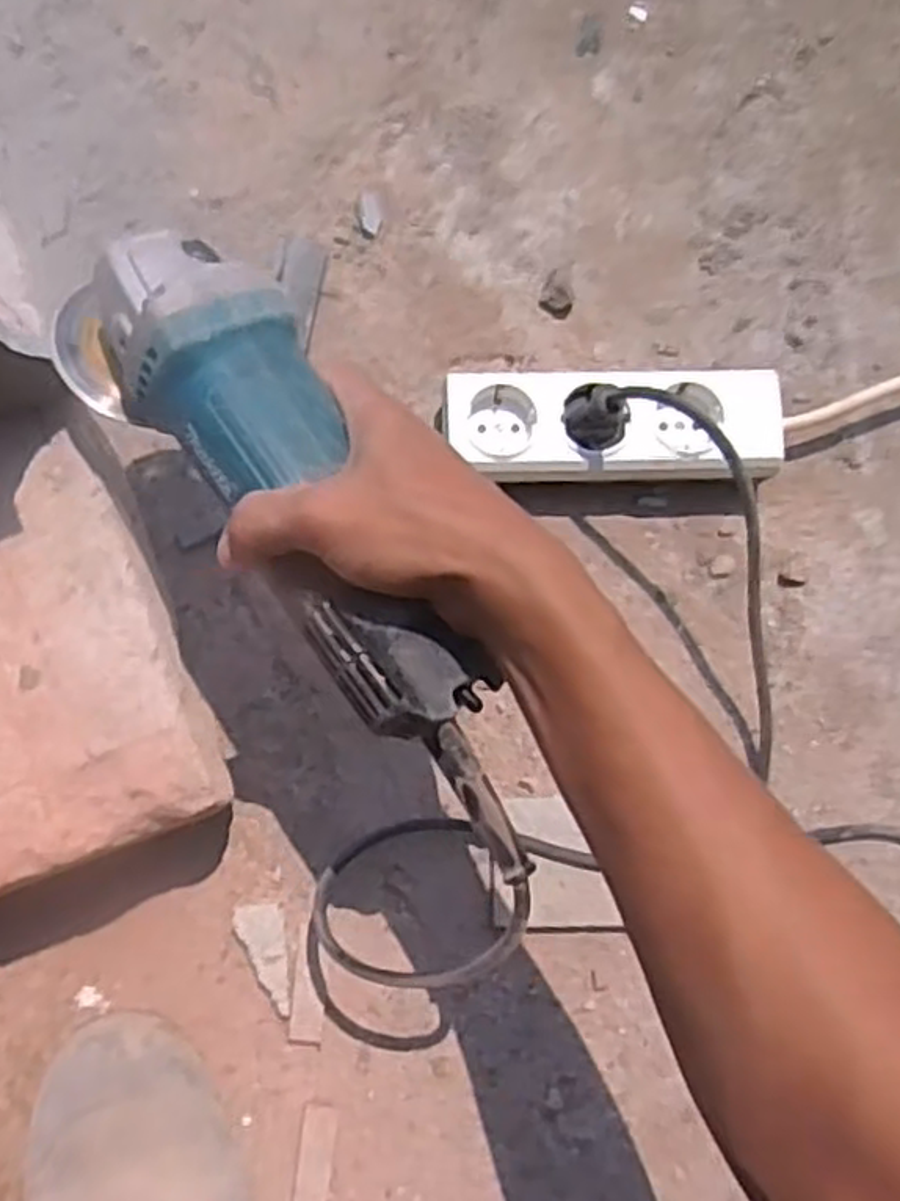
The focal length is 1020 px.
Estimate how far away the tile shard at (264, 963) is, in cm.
53.7
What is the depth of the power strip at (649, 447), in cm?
58.0
